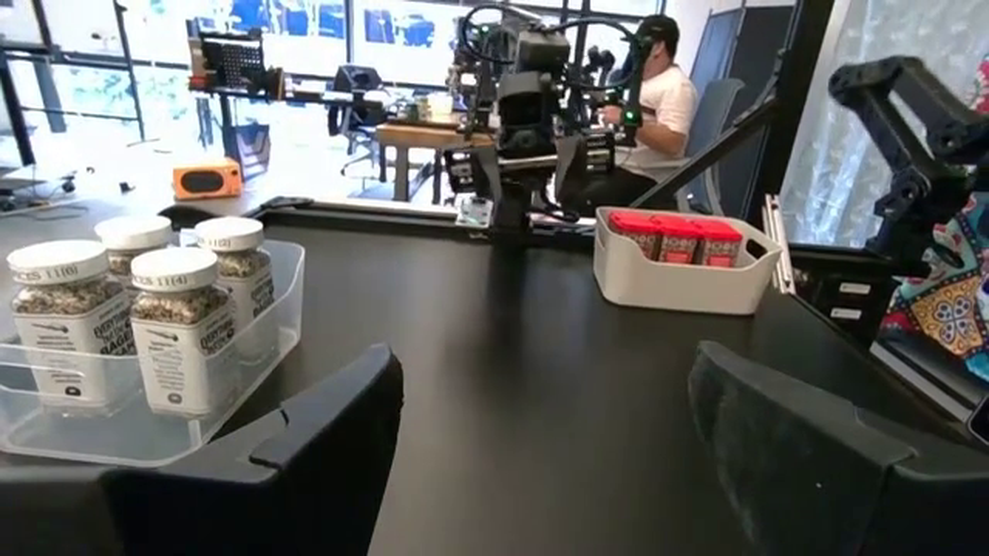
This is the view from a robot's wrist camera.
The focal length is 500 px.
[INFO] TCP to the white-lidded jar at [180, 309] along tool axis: 0.163 metres
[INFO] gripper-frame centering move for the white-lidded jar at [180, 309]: left: 0.192 metres, then down: 0.055 metres
